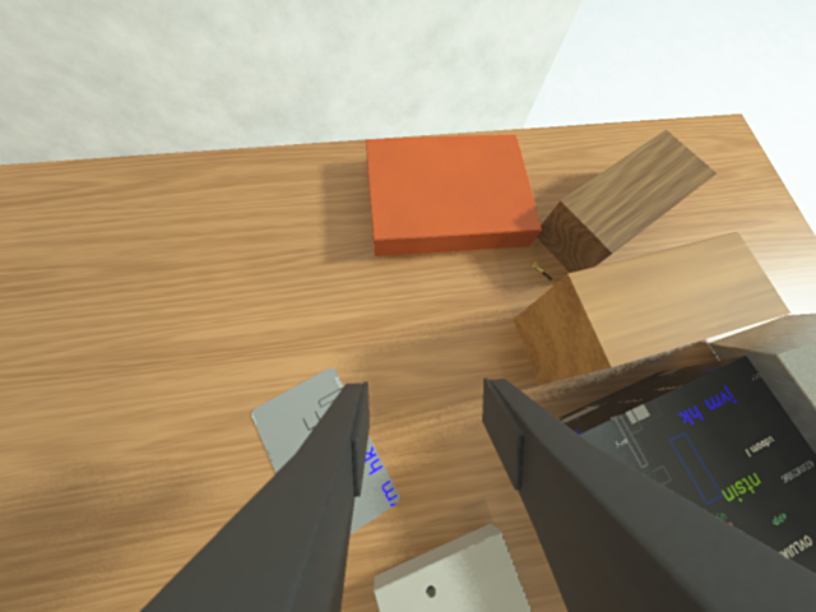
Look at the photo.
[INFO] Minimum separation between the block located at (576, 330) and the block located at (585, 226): 0.6 inches
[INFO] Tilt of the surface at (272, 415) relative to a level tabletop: 0 degrees
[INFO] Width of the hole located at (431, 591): 0.2 inches
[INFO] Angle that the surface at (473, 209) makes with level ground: 0 degrees
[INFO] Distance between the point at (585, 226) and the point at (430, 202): 3.9 inches
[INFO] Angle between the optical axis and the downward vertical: 19 degrees
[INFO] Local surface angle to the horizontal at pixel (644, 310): 0 degrees
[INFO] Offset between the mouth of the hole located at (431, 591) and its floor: 0.4 inches
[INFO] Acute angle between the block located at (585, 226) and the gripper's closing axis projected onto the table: 34 degrees
